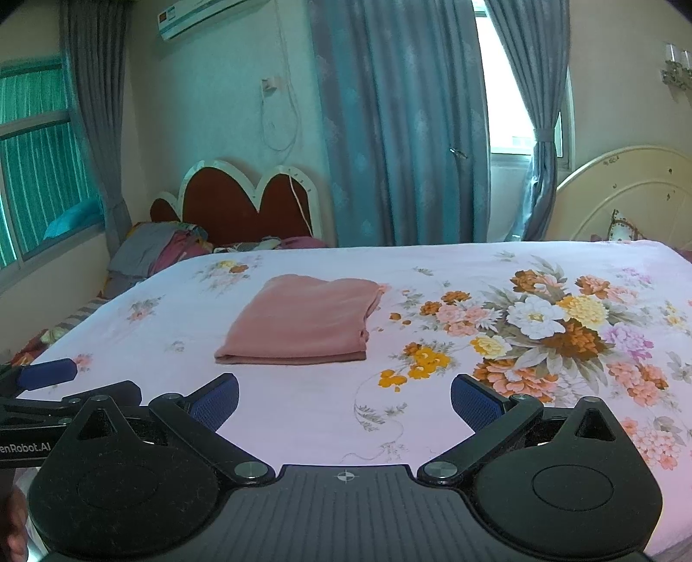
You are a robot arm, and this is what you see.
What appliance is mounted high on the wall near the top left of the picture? An air conditioner
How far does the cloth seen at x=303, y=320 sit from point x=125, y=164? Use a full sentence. Point x=125, y=164 and the cloth seen at x=303, y=320 are 229.8 centimeters apart.
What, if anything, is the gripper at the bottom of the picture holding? The gripper is open and isn't holding anything.
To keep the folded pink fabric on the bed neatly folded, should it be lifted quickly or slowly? Slowly
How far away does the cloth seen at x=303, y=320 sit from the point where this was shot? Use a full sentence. The camera is separated from the cloth seen at x=303, y=320 by 51.5 centimeters.
